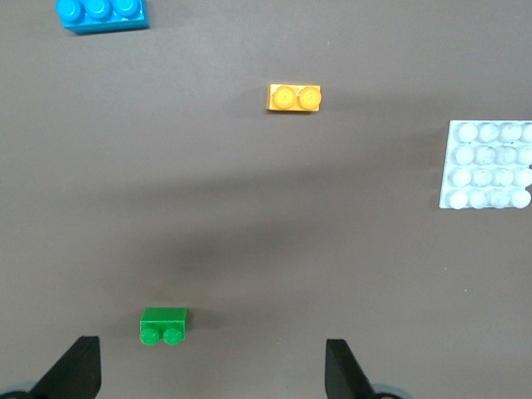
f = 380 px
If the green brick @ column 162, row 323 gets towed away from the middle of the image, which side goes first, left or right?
left
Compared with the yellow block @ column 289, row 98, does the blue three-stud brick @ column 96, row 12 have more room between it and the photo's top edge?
no
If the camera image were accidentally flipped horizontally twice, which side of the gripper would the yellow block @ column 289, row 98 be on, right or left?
right
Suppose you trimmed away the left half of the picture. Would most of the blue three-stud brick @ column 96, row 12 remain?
no
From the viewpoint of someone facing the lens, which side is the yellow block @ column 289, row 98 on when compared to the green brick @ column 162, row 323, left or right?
left
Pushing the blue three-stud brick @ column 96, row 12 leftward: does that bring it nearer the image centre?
no
